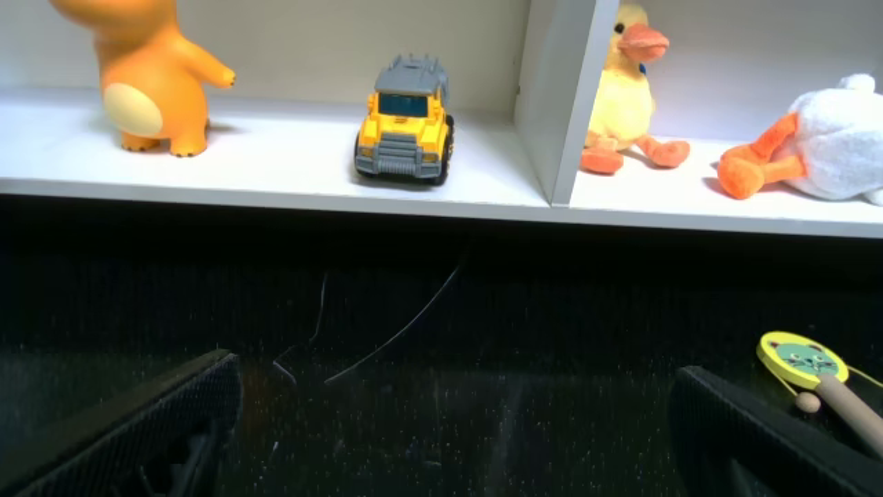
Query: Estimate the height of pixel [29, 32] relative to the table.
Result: 135mm
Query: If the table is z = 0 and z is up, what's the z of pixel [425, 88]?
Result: 153mm
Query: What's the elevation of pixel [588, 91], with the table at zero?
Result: 163mm
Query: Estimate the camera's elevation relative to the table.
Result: 230mm
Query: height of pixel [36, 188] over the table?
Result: 83mm
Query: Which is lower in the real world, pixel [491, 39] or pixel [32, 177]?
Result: Pixel [32, 177]
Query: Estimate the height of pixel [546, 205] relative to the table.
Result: 86mm
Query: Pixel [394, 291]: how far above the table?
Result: 0mm
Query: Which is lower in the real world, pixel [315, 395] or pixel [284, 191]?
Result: Pixel [315, 395]
